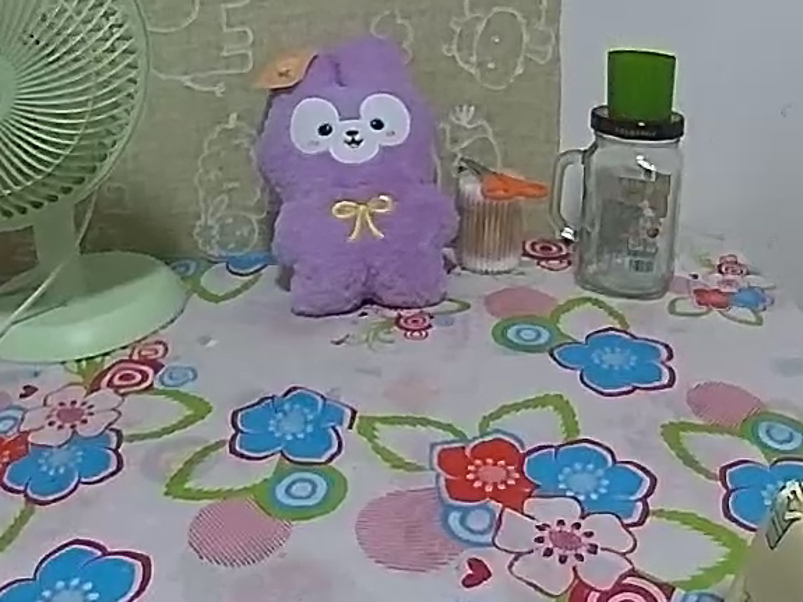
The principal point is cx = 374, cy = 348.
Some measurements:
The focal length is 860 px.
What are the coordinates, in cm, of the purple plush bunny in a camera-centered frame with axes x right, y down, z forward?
(-2.1, -15.0, 61.4)

